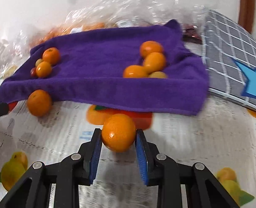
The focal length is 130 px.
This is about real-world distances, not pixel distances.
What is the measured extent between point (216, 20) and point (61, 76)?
0.41m

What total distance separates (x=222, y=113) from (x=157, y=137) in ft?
0.33

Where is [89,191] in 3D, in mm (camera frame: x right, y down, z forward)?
(-35, 84, 98)

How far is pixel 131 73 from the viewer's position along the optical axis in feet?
0.54

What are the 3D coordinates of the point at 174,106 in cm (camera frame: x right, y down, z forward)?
(5.1, 0.3, 13.6)

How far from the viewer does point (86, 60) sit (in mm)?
241

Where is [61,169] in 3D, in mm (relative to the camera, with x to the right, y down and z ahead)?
(-36, 37, 59)

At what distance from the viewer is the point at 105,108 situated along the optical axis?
0.530 feet

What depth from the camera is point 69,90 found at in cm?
15.6

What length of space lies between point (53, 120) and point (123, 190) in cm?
12.6

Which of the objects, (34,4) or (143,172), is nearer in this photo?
(143,172)

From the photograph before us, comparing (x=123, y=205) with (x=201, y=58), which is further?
(x=201, y=58)

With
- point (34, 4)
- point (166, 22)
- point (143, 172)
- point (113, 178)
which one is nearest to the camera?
point (143, 172)

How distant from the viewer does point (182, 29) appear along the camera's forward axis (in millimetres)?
252

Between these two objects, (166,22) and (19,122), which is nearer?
(19,122)

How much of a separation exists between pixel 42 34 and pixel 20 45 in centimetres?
9.1

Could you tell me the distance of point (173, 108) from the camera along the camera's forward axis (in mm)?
137

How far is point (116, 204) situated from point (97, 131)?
0.233 feet

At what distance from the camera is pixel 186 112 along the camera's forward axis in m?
0.13

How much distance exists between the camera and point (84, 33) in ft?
0.95

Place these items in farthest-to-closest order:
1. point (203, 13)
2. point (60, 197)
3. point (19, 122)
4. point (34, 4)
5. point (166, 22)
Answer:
point (34, 4) > point (166, 22) > point (203, 13) > point (19, 122) > point (60, 197)

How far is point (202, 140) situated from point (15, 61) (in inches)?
20.90

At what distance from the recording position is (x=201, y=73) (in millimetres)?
142
